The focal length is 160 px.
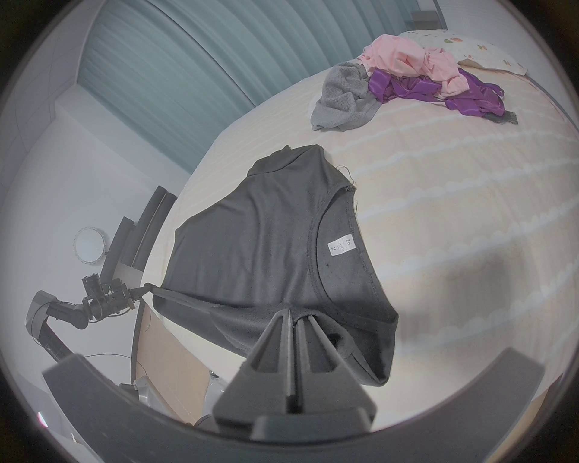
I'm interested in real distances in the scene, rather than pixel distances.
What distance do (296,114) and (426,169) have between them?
0.477 m

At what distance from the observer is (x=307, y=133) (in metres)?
0.358

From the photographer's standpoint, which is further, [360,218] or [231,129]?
[231,129]

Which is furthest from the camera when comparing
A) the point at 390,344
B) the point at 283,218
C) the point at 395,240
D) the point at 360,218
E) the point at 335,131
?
the point at 335,131

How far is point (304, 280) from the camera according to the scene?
189 millimetres

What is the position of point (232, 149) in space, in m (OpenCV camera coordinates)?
(-0.277, -0.399, 0.684)

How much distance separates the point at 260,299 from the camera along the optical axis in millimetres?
209

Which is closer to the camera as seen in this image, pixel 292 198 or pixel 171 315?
pixel 292 198

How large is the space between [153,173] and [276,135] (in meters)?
2.545

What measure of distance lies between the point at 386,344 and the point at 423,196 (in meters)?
0.170

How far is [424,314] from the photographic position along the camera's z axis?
0.354ft

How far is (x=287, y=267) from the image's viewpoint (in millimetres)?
211

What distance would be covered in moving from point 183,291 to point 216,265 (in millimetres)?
139

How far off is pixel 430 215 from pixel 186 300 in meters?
0.439

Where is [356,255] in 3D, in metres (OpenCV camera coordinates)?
(0.079, 0.028, 0.171)

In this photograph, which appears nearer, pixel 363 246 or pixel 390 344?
pixel 390 344

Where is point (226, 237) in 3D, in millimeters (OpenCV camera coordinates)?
(-134, 13, 326)

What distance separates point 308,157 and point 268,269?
0.212m

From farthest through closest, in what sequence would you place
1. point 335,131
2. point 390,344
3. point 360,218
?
point 335,131
point 360,218
point 390,344

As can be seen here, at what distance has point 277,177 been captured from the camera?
0.306 metres

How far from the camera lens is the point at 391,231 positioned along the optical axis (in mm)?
161

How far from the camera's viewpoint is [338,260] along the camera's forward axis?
179mm

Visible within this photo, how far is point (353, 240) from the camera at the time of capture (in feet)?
0.591
